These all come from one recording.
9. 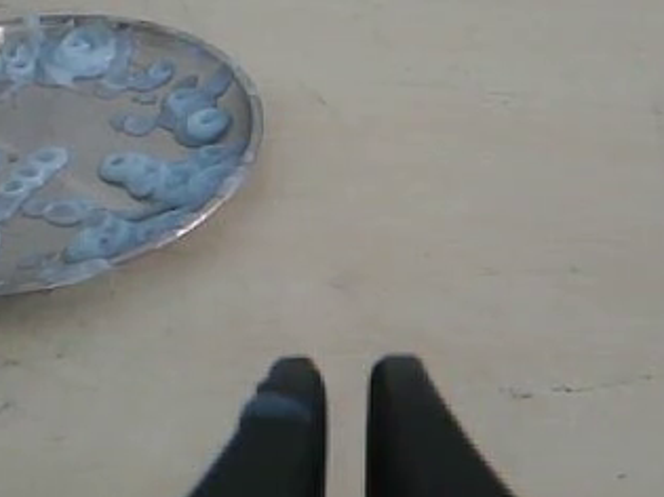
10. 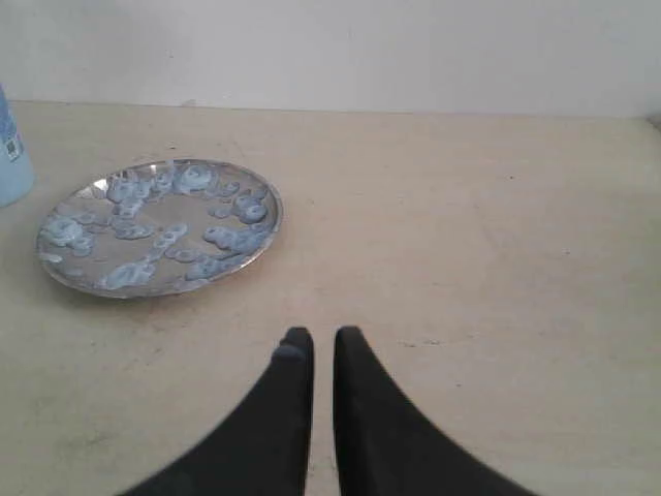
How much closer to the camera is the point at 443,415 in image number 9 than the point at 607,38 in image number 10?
47.4 centimeters
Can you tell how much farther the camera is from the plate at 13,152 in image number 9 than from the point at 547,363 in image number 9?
about 9.3 centimeters
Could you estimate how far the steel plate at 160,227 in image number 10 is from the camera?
about 45.0 centimeters
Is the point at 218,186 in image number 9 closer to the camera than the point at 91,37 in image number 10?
yes
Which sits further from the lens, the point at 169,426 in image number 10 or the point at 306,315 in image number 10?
the point at 306,315 in image number 10
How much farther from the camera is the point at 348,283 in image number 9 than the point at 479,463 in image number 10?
32.3 centimeters
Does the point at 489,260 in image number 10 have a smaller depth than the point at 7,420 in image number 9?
no
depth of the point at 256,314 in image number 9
about 37.9 centimeters
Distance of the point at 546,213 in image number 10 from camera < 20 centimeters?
no
